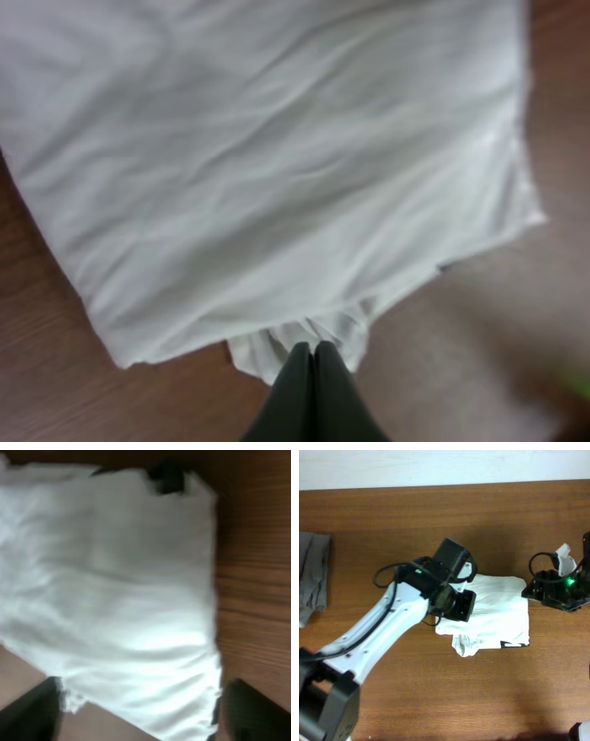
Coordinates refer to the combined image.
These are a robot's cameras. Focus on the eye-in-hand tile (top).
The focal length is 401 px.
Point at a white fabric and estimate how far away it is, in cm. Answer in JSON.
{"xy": [270, 172], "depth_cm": 17.7}
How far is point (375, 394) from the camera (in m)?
0.239
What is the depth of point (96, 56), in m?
0.149
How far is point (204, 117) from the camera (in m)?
0.163
